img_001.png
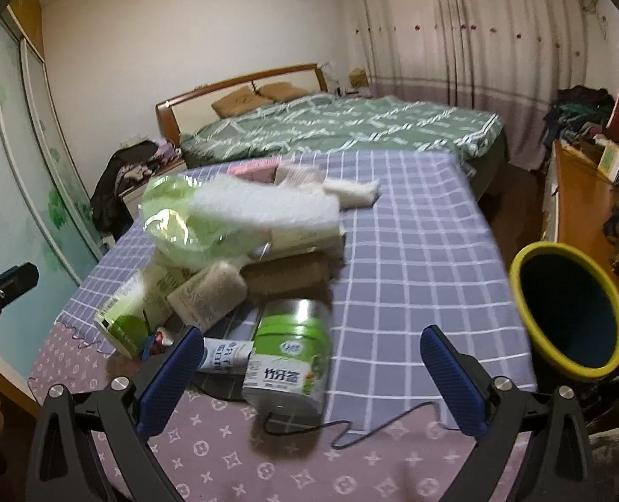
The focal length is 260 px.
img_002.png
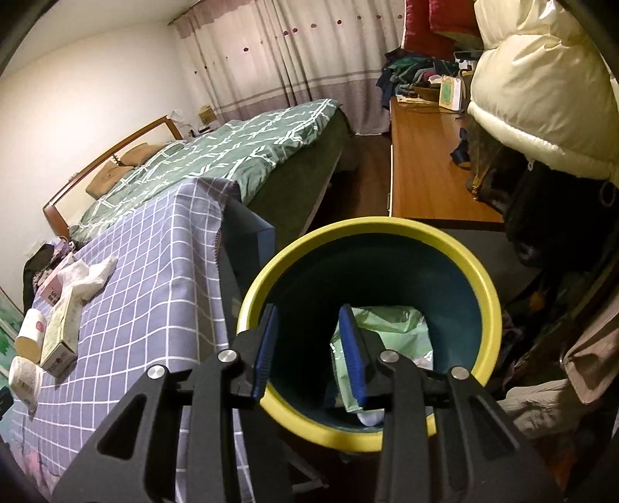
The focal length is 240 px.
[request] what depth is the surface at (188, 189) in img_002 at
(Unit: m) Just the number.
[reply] 0.317
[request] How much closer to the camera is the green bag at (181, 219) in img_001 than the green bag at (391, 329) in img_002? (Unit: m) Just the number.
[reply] 0.049
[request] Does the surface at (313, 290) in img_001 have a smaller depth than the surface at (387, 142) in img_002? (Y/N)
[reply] Y.
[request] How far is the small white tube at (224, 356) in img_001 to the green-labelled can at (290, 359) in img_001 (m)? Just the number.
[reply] 0.058
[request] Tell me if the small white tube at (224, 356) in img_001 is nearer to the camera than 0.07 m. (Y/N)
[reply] N.
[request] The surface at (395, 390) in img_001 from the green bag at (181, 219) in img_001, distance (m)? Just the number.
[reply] 0.229
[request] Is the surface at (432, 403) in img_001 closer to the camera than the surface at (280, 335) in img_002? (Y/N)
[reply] Y.
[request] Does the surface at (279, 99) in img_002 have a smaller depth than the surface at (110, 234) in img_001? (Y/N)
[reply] N.
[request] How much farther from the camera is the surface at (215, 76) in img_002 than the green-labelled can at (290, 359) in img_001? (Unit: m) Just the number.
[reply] 2.201
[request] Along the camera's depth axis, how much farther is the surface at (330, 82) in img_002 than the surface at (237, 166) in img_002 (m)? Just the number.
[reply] 1.301
